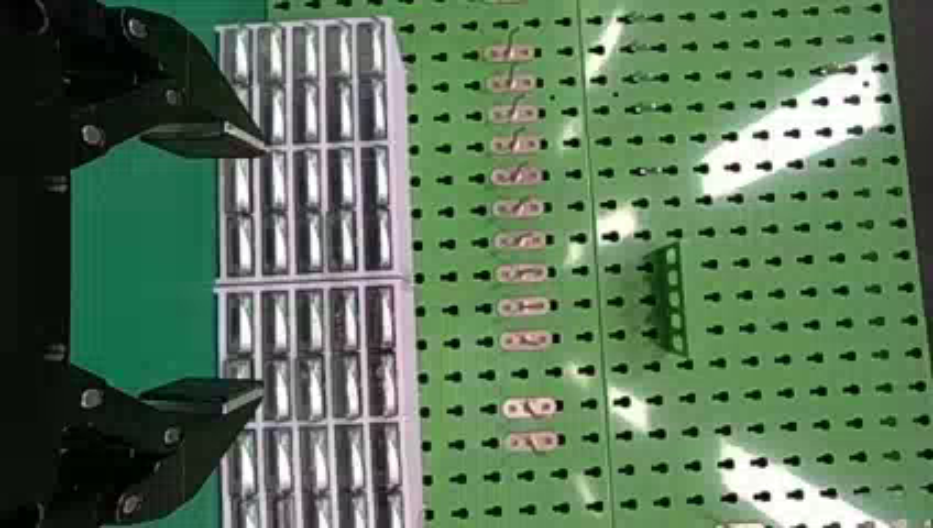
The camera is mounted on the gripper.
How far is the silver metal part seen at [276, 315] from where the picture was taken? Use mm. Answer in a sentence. The silver metal part seen at [276, 315] has a depth from the camera of 568 millimeters.
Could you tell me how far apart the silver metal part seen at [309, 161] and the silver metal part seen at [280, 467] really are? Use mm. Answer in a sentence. The 3D distance between the silver metal part seen at [309, 161] and the silver metal part seen at [280, 467] comes to 365 millimeters.
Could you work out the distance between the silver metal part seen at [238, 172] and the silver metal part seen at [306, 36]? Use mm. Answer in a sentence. The silver metal part seen at [306, 36] lies at a distance from the silver metal part seen at [238, 172] of about 191 millimeters.
